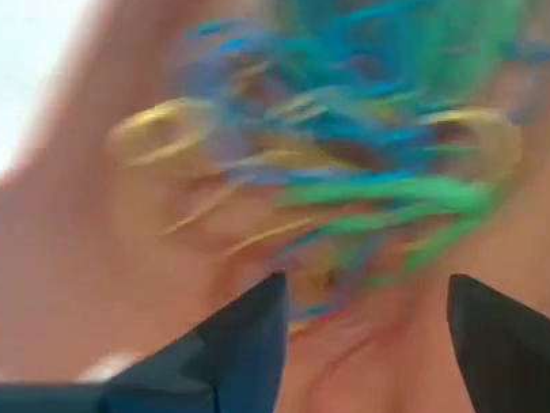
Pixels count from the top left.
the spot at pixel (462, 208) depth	14.1 cm
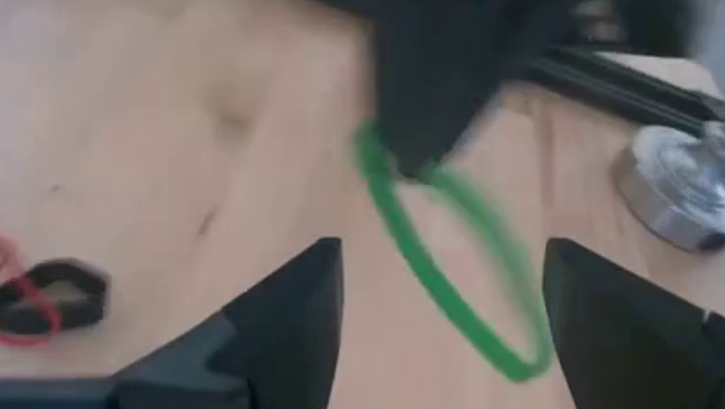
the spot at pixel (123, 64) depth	42.6 cm
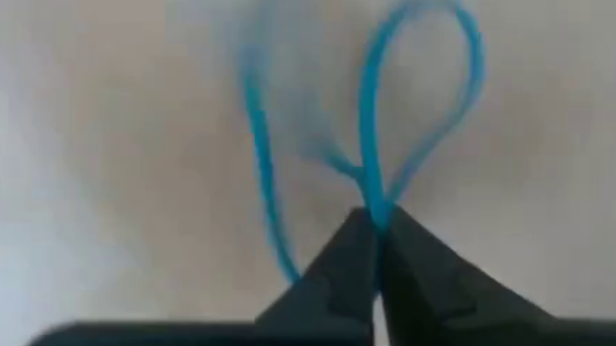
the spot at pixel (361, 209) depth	10.7 cm
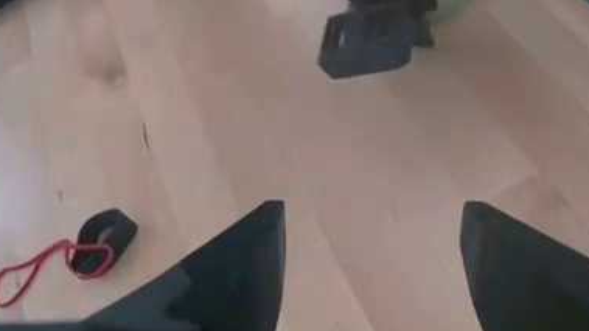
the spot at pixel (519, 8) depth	36.3 cm
